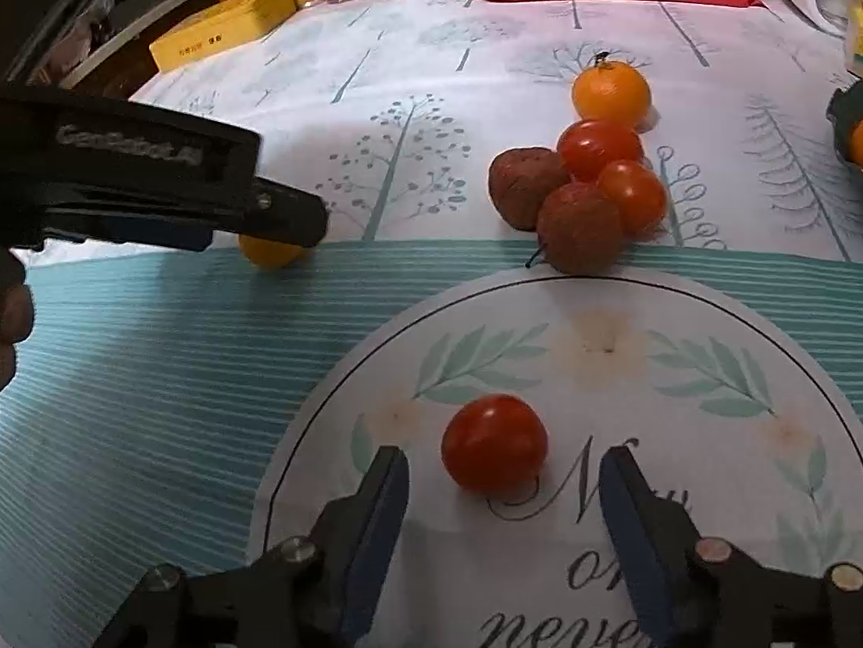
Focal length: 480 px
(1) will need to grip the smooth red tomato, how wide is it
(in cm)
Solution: 2.7
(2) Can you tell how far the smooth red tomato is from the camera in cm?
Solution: 11.5
